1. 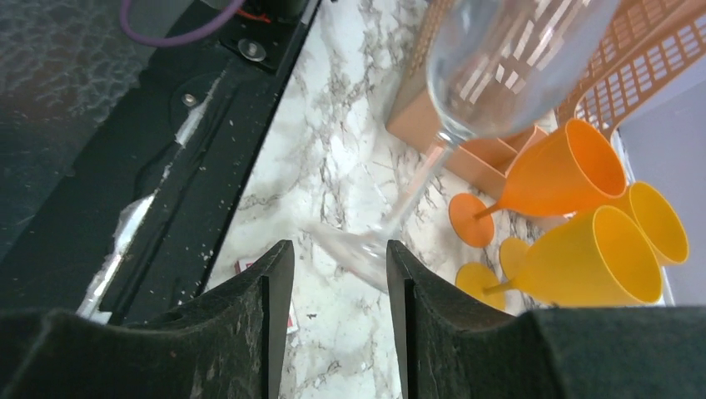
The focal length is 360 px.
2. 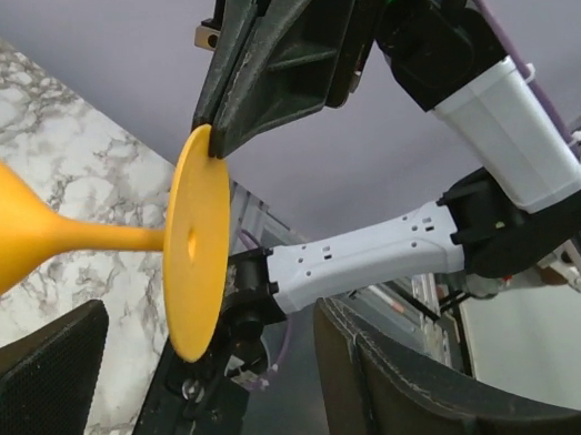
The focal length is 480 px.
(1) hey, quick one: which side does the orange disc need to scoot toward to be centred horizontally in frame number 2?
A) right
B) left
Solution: A
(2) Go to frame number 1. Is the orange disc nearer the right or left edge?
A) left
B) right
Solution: B
